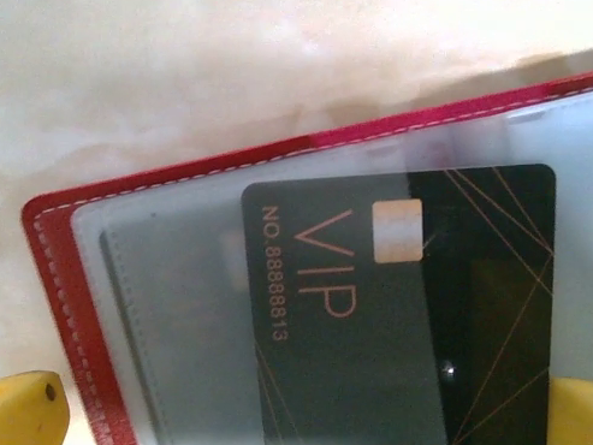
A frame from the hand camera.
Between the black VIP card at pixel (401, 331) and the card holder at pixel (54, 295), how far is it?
I'd say 7.2 cm.
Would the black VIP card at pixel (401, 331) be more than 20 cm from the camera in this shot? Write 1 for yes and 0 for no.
0
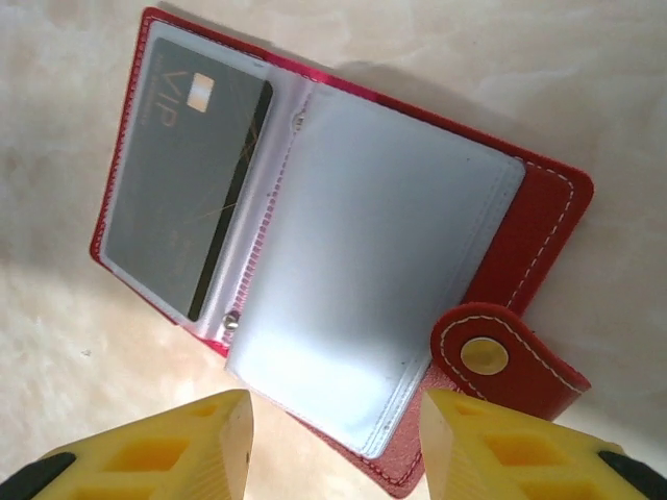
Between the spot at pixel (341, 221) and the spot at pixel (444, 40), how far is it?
I'd say 5.4 cm.
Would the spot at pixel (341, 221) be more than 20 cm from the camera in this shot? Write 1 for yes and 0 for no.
0
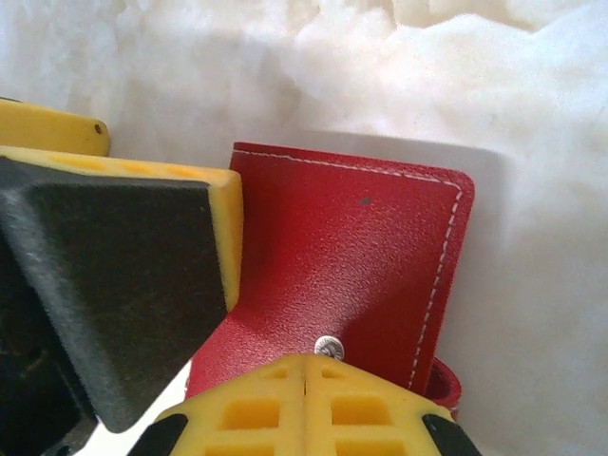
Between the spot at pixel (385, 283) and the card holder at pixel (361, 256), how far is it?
I'd say 0.9 cm.
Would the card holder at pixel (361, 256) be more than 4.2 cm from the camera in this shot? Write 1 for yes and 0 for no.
1
